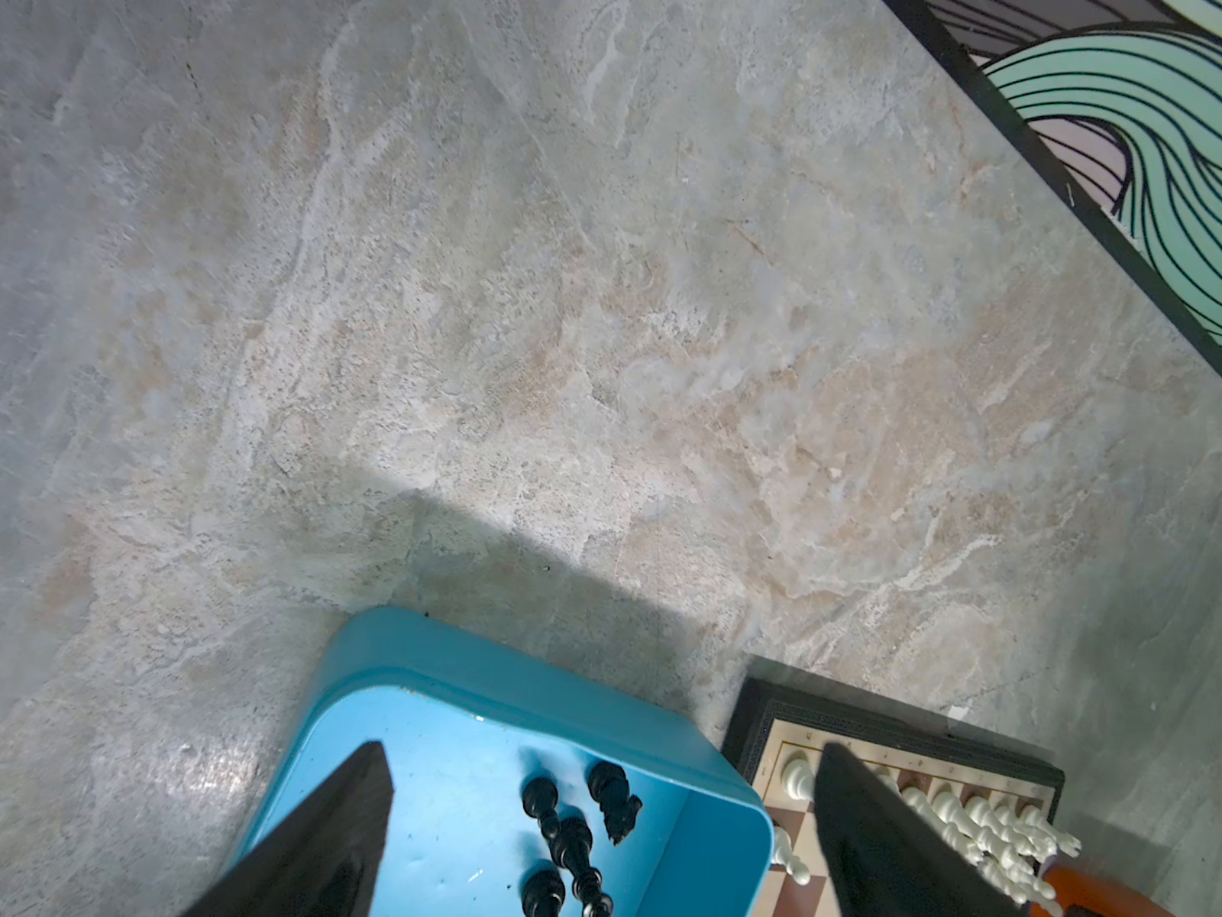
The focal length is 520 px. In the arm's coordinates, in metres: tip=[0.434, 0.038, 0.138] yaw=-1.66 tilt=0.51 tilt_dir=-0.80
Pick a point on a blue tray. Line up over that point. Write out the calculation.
Blue tray: pixel (482, 717)
Going straight down, the gripper lands at: (488, 577)
Gap right in the picture ≈ -0.012 m
Gap up in the picture ≈ -0.024 m
Picture right, in the arm's axes = (cos(yaw), sin(yaw)) = (cos(-1.66), sin(-1.66)) = (-0.089, -0.996)
Picture up, in the arm's axes = (-sin(yaw), cos(yaw)) = (0.996, -0.089)
Move = gap right · picture right + gap up · picture up = -0.012 · (-0.089, -0.996) + (-0.024) · (0.996, -0.089) = (-0.023, 0.014) m
Target = tip + move = (0.434, 0.038) + (-0.023, 0.014) = (0.411, 0.052) m
Distance to move = √((-0.023)² + 0.014²) = 0.027 m
Lined up before moving (within 0.02 m)? 0.027 ≥ 0.02, so no
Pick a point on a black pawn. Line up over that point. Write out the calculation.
Black pawn: pixel (609, 788)
Going straight down, the gripper lands at: (488, 577)
Gap right in the picture ≈ 0.049 m
Gap up in the picture ≈ -0.092 m
Picture right, in the arm's axes = (cos(yaw), sin(yaw)) = (cos(-1.66), sin(-1.66)) = (-0.089, -0.996)
Picture up, in the arm's axes = (-sin(yaw), cos(yaw)) = (0.996, -0.089)
Move = gap right · picture right + gap up · picture up = 0.049 · (-0.089, -0.996) + (-0.092) · (0.996, -0.089) = (-0.096, -0.041) m
Target = tip + move = (0.434, 0.038) + (-0.096, -0.041) = (0.338, -0.003) m
Distance to move = √((-0.096)² + (-0.041)²) = 0.104 m
Lined up before moving (within 0.02 m)? 0.104 ≥ 0.02, so no
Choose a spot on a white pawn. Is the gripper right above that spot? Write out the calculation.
White pawn: pixel (803, 880)
Going straight down, the gripper lands at: (488, 577)
Gap right in the picture ≈ 0.139 m
Gap up in the picture ≈ -0.143 m
Picture right, in the arm's axes = (cos(yaw), sin(yaw)) = (cos(-1.66), sin(-1.66)) = (-0.089, -0.996)
Picture up, in the arm's axes = (-sin(yaw), cos(yaw)) = (0.996, -0.089)
Move = gap right · picture right + gap up · picture up = 0.139 · (-0.089, -0.996) + (-0.143) · (0.996, -0.089) = (-0.155, -0.126) m
Target = tip + move = (0.434, 0.038) + (-0.155, -0.126) = (0.279, -0.088) m
Distance to move = √((-0.155)² + (-0.126)²) = 0.200 m
Lined up (within 0.02 m)? 0.200 ≥ 0.02, so no
